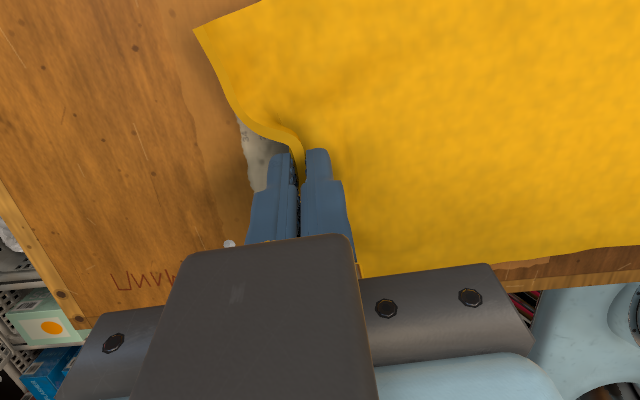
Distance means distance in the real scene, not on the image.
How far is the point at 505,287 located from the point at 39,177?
0.291 m

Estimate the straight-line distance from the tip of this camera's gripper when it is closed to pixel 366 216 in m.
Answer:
0.046

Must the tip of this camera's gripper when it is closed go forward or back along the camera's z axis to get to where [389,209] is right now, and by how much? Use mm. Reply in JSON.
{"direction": "forward", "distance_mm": 21}

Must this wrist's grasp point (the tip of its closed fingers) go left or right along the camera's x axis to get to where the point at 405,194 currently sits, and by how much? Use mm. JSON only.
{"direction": "right", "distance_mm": 56}

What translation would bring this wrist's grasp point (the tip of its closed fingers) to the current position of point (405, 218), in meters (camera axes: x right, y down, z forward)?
(0.057, 0.023, 0.022)

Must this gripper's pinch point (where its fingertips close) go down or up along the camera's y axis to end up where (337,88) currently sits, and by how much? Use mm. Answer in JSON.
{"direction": "up", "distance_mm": 39}

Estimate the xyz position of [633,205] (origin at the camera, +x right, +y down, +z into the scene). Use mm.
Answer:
(179, 3, 179)

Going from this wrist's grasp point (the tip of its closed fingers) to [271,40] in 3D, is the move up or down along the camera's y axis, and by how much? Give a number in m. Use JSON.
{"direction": "up", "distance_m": 0.057}

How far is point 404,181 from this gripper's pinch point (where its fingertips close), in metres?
0.056

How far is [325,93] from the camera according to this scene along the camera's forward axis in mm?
145

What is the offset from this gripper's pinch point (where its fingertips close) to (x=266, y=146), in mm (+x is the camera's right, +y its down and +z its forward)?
(-20, -16, 8)

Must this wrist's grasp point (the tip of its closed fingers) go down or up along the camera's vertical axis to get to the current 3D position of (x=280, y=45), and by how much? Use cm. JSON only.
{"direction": "up", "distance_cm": 5.5}

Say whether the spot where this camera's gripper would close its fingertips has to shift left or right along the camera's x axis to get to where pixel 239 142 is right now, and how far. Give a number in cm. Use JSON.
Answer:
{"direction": "left", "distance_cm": 3.4}

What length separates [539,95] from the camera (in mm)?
151

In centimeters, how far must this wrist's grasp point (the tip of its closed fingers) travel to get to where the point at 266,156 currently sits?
2.5

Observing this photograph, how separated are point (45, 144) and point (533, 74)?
0.807ft

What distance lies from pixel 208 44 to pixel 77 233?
0.478ft

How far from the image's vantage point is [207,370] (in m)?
0.040

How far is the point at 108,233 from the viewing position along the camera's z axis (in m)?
0.189

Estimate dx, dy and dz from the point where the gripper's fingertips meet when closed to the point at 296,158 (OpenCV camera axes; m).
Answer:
(-0.003, -0.007, -0.011)
